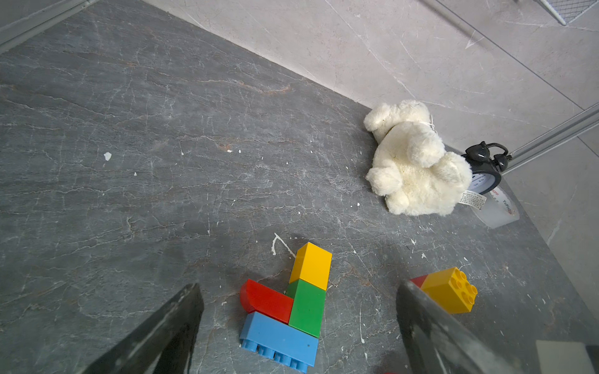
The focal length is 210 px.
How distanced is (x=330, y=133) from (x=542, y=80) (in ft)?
1.888

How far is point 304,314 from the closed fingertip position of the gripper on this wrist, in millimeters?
121

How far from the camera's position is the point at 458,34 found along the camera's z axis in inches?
17.86

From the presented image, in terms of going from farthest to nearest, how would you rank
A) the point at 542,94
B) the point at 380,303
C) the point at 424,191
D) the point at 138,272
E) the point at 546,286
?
1. the point at 542,94
2. the point at 546,286
3. the point at 424,191
4. the point at 380,303
5. the point at 138,272

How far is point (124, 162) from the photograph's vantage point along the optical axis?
231 millimetres

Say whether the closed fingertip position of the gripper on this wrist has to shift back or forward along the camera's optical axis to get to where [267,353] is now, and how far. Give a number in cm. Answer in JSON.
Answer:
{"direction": "forward", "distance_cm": 7.6}

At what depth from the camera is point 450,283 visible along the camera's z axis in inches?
9.01

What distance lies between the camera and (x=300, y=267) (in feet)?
0.727

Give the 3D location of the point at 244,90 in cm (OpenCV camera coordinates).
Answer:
(-9.8, -14.9, 37.9)

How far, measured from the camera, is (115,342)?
0.526 ft

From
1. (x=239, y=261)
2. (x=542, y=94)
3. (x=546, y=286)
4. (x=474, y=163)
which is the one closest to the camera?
(x=239, y=261)

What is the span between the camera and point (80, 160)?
0.215 m

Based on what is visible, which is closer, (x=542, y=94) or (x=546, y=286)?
(x=546, y=286)

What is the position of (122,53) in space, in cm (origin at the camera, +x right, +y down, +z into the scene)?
(-26.2, -17.4, 31.0)

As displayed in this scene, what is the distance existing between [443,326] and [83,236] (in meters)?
0.264

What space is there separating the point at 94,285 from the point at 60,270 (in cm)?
2.7

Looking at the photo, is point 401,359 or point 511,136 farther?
point 511,136

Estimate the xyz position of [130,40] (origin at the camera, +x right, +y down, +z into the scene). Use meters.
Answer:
(-0.266, -0.205, 0.331)

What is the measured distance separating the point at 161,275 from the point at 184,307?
0.460 feet

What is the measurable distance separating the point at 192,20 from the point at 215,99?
244 mm

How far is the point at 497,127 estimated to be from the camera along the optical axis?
24.82 inches

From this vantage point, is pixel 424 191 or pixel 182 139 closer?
pixel 182 139

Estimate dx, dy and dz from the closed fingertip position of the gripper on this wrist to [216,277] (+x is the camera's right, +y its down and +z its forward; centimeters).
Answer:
(-8.3, 4.2, 11.4)

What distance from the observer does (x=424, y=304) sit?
0.254 ft

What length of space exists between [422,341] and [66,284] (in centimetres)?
24.7

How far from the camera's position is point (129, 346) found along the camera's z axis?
0.062m

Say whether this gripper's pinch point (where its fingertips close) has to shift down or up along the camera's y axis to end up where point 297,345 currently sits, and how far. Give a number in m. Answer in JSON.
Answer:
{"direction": "down", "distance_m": 0.084}
